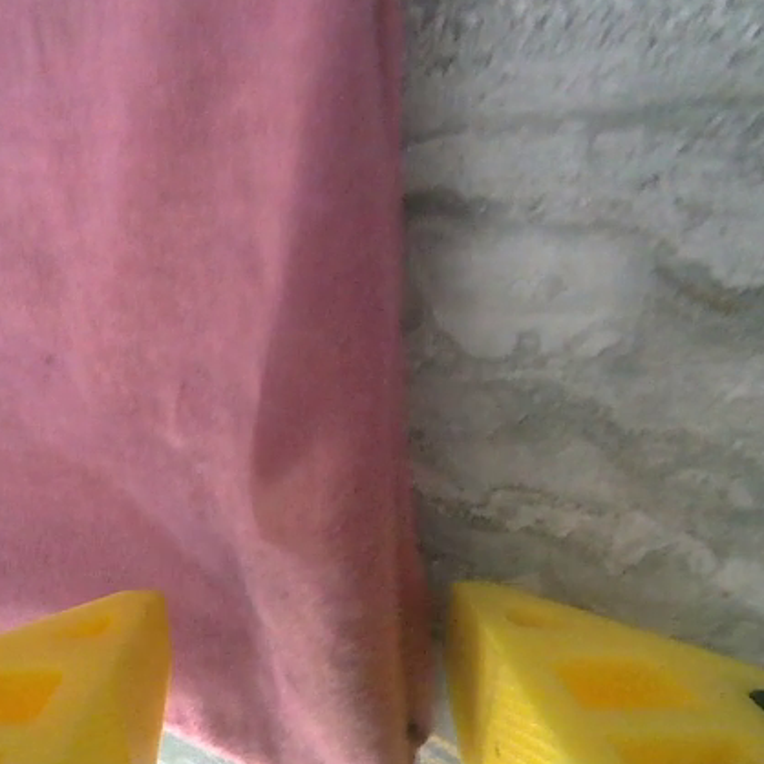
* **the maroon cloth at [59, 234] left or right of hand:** left
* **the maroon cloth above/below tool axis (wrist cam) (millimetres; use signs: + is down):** -41
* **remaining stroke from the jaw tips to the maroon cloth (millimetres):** 37
